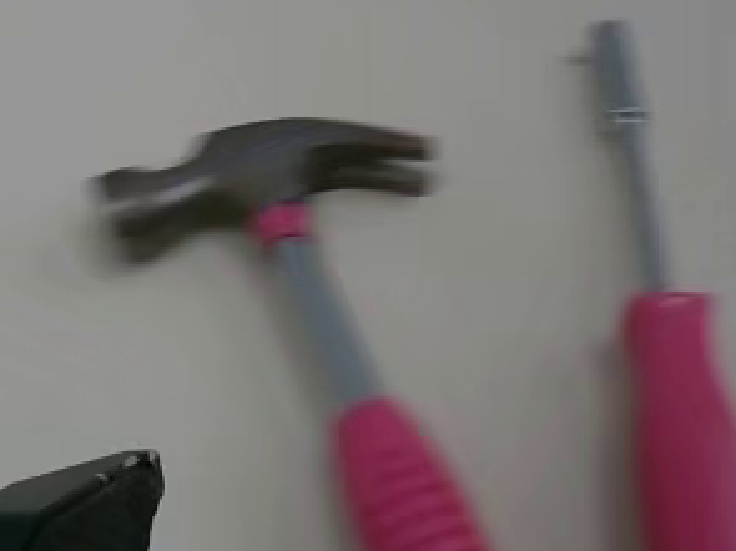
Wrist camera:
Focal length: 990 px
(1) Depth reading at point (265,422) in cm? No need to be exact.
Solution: 20
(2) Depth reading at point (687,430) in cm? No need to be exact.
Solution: 18
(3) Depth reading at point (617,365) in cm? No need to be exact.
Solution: 21
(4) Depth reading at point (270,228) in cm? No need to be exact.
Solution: 22
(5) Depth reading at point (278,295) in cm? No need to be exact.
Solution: 22
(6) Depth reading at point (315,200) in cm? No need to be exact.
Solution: 24
